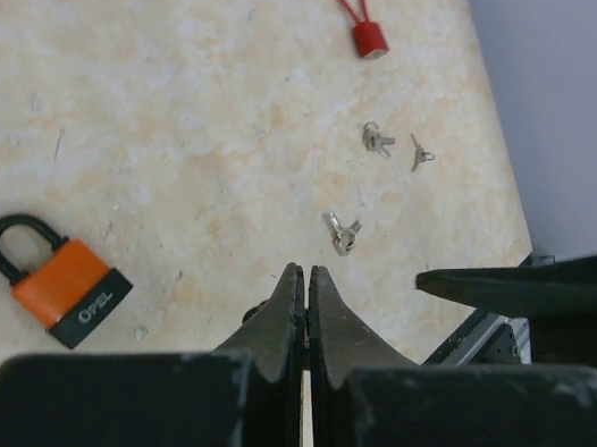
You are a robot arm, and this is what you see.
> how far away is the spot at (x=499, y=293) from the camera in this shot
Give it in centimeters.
17 cm
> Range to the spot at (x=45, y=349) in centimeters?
23 cm
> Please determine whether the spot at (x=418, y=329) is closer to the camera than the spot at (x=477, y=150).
Yes
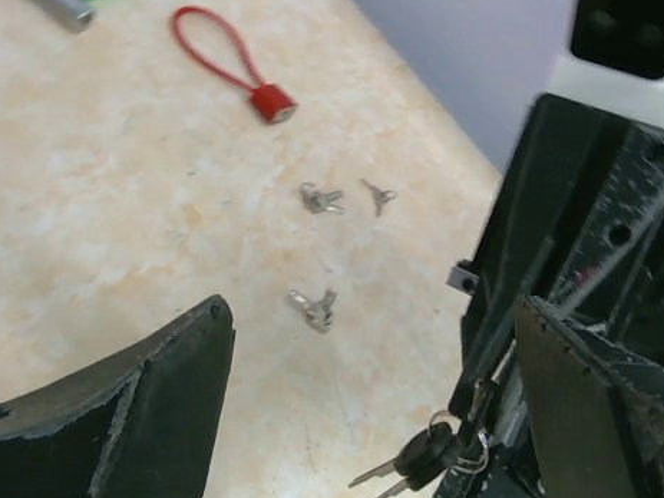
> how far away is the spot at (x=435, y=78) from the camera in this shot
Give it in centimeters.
77 cm
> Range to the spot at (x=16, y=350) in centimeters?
32 cm
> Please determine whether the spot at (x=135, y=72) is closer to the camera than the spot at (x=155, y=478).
No
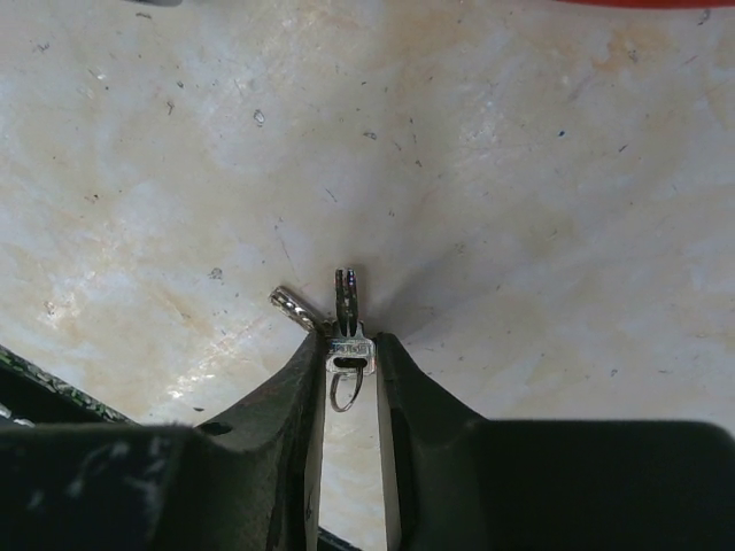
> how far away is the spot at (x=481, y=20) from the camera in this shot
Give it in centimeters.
10 cm
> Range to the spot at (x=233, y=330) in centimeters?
15 cm
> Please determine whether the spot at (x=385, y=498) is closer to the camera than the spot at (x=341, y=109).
Yes
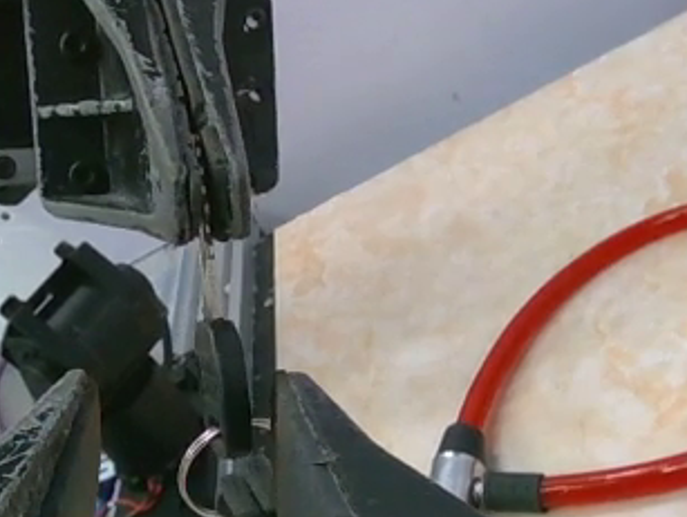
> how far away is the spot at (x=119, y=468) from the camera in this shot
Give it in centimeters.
53 cm
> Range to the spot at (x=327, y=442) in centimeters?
11 cm
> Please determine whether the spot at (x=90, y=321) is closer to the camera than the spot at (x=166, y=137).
No
